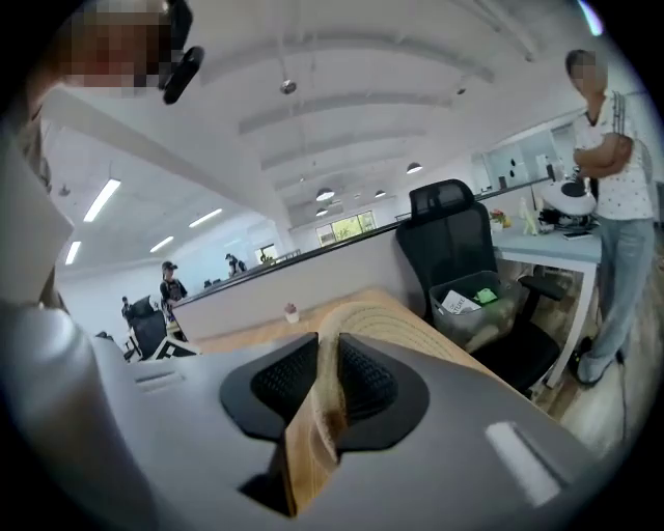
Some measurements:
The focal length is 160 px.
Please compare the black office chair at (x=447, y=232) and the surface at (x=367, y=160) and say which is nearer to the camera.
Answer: The black office chair at (x=447, y=232) is closer.
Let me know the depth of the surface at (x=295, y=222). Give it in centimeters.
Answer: It's about 662.1 cm away.
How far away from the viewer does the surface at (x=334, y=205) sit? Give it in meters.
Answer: The camera is 6.731 m from the surface at (x=334, y=205).
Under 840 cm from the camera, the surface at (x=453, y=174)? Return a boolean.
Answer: True
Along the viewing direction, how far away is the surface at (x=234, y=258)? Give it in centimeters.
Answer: The depth is 493.0 cm.
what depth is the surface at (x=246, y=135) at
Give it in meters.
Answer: Close to 2.583 m.
